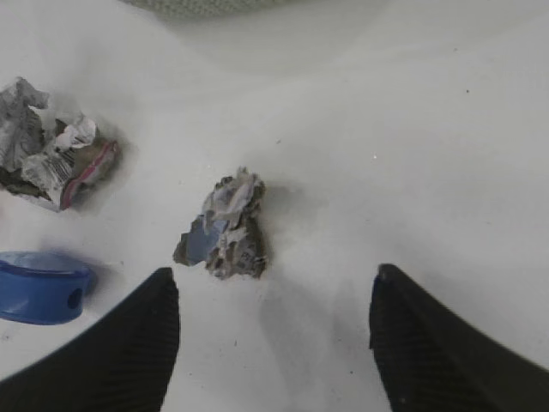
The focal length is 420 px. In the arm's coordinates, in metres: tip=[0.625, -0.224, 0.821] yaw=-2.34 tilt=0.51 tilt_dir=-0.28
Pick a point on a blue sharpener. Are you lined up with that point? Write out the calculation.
Blue sharpener: pixel (39, 287)
Spot straight below the gripper: (295, 259)
Error right in the picture: about -0.085 m
Error up in the picture: about -0.007 m
Picture right, in the arm's axes = (cos(yaw), sin(yaw)) = (cos(-2.34), sin(-2.34)) = (-0.696, -0.718)
Picture up, in the arm's axes = (-sin(yaw), cos(yaw)) = (0.718, -0.696)
Move = error right * picture right + error up * picture up = -0.085 * (-0.696, -0.718) + (-0.007) * (0.718, -0.696) = (0.054, 0.066) m
Goal = tip + move = (0.625, -0.224) + (0.054, 0.066) = (0.679, -0.158) m
Length of the move = sqrt(0.054^2 + 0.066^2) = 0.085 m
Lined up (within 0.02 m)? 0.085 >= 0.02, so no
